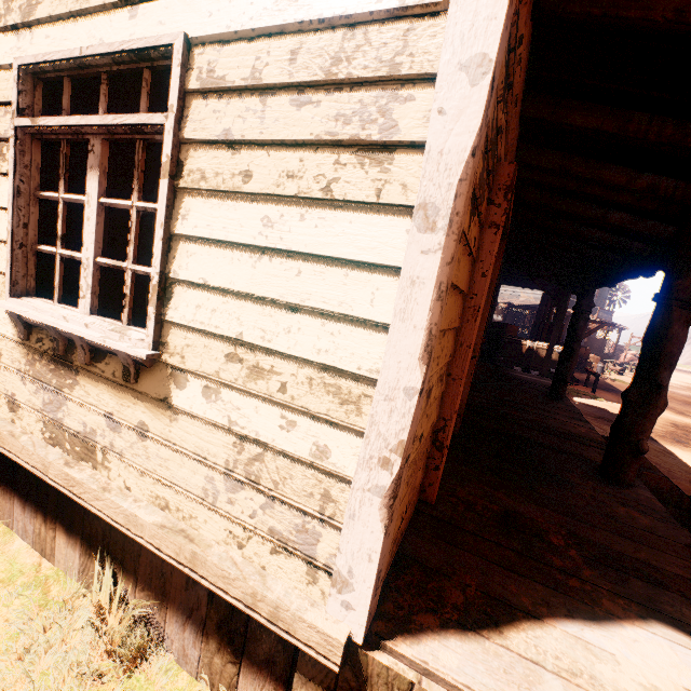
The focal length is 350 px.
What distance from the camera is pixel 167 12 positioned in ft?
5.30

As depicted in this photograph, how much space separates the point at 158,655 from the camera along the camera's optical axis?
2027mm

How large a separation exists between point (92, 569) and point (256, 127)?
2.96 meters

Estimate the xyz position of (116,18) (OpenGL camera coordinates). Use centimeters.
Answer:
(-117, 166, -176)

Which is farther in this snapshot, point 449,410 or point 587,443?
point 587,443

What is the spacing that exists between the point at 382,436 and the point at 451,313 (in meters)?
0.81

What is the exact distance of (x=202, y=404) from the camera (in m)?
1.70

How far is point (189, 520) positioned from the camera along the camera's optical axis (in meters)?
1.79

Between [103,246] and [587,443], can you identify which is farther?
[587,443]

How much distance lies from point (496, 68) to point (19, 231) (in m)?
2.82

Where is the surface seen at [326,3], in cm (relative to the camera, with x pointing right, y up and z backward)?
(-7, 128, -129)

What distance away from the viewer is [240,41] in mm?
1475

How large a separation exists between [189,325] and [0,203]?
1.84 metres

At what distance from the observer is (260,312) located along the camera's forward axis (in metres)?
1.53

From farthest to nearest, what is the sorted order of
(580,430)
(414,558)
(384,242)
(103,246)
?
1. (580,430)
2. (103,246)
3. (414,558)
4. (384,242)

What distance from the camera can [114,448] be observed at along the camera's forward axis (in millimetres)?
1993

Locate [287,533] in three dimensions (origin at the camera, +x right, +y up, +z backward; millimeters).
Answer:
(-258, -843, -1546)

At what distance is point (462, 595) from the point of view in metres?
1.74

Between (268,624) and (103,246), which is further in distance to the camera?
(103,246)

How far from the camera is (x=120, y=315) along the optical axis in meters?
7.25

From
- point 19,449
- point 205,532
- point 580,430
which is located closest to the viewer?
point 205,532

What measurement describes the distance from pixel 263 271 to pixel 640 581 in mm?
2801

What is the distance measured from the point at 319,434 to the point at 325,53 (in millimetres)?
1493
